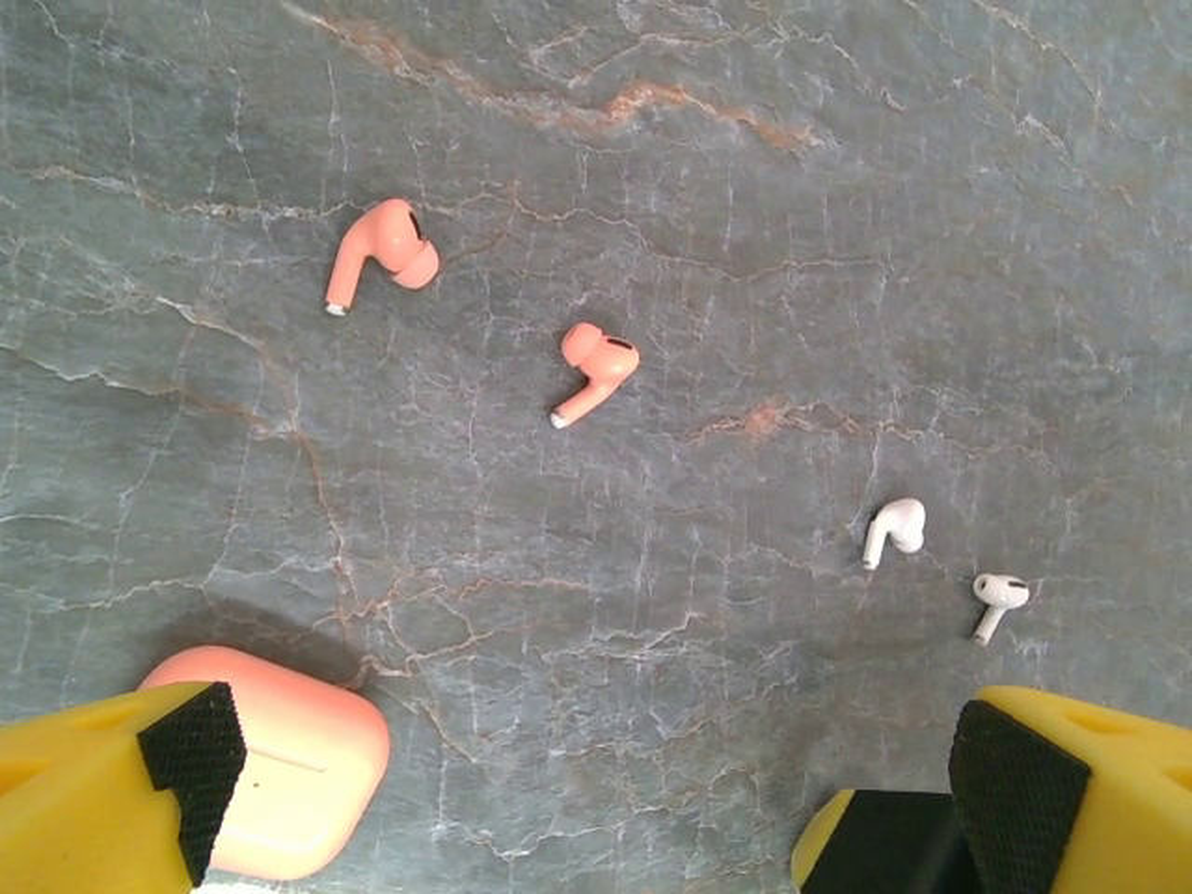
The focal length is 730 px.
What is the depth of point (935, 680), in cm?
31.4
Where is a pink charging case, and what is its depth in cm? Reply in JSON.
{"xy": [317, 740], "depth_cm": 17.0}
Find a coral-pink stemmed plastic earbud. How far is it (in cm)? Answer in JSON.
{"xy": [606, 358], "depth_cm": 21.2}
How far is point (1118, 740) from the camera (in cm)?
7.4
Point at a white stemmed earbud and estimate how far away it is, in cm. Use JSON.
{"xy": [900, 520], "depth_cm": 28.2}
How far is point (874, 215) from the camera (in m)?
0.283
